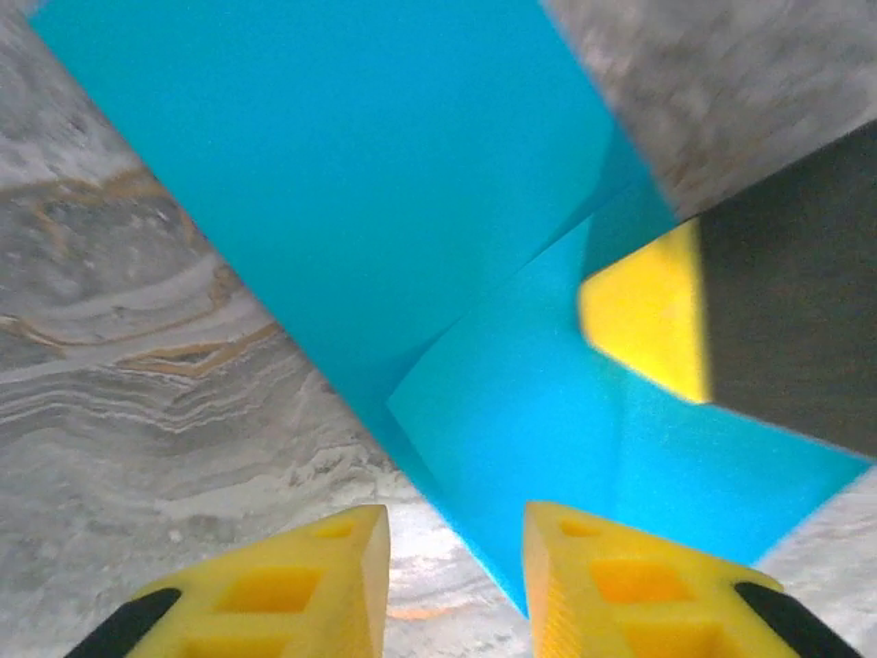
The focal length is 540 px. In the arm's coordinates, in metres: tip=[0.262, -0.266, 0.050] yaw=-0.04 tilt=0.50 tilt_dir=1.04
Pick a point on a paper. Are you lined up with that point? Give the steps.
Paper: pixel (413, 206)
Where the gripper would land: (414, 474)
Gap right in the picture ≈ -0.001 m
Gap up in the picture ≈ 0.064 m
Picture right, in the arm's axes = (cos(yaw), sin(yaw)) = (cos(-0.04), sin(-0.04)) = (0.999, -0.040)
Picture up, in the arm's axes = (-sin(yaw), cos(yaw)) = (0.040, 0.999)
Move = gap right × picture right + gap up × picture up = -0.001 × (0.999, -0.040) + 0.064 × (0.040, 0.999) = (0.002, 0.064) m
Target = tip + move = (0.262, -0.266) + (0.002, 0.064) = (0.264, -0.202) m
Length of the move = √(0.002² + 0.064²) = 0.064 m
Lined up (within 0.02 m)? 0.064 ≥ 0.02, so no
